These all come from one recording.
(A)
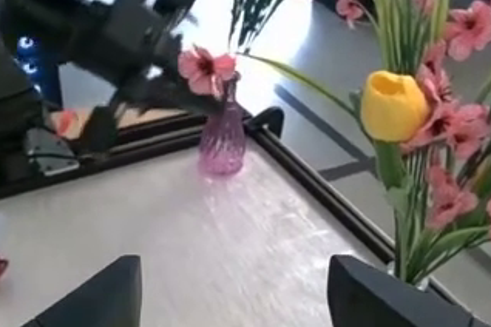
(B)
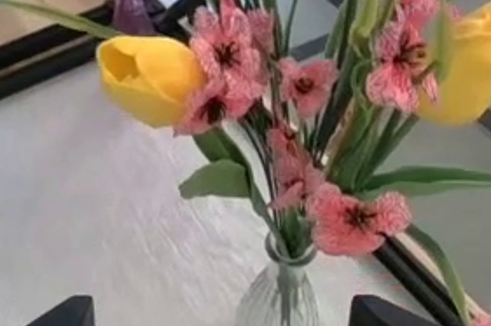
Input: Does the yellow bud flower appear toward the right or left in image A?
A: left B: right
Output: B
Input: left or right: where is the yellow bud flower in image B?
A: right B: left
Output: B
